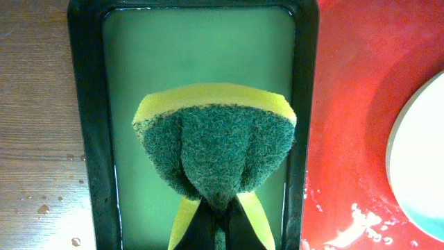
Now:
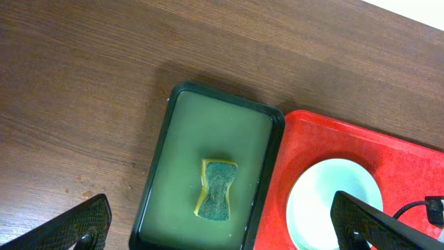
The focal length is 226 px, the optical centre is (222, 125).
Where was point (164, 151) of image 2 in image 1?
[116, 126]
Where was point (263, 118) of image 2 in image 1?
[274, 17]
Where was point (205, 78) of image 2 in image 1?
out of view
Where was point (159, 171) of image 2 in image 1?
[121, 159]
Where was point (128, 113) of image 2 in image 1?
[45, 81]
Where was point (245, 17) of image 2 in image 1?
out of view
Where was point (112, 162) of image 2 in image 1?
[54, 161]
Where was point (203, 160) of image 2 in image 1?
hidden
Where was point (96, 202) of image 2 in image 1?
on the gripper
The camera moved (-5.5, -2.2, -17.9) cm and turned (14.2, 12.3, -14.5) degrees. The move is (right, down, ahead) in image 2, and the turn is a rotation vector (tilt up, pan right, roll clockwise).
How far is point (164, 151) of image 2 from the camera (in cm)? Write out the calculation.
Same point in image 1: (116, 126)
Lens distortion: small
With the camera's turn undone = (116, 126) rotated by (-14.2, -12.3, 14.5) degrees = (43, 149)
Parallax in x = 43 - 164 = -121 px
Pixels from centre = 43 - 222 = -179 px
Depth = (focal length · move right - pixels from centre · move ahead) / parallax = (226 · (-5.5) - (-179) · (-17.9)) / (-121) = (-1243 - 3204.1) / (-121) = -4447.1 / (-121) = 36.8 cm
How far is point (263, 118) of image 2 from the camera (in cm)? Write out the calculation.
Same point in image 1: (274, 17)
Lens distortion: small
With the camera's turn undone = (274, 17) rotated by (-14.2, -12.3, 14.5) degrees = (239, 90)
Parallax in y = 90 - 118 = -28 px
Pixels from centre = 90 - 125 = -35 px
Depth = (focal length · move down - pixels from centre · move ahead) / parallax = (226 · (-2.2) - (-35) · (-17.9)) / (-28) = (-497.2 - 626.5) / (-28) = -1123.7 / (-28) = 40.1 cm
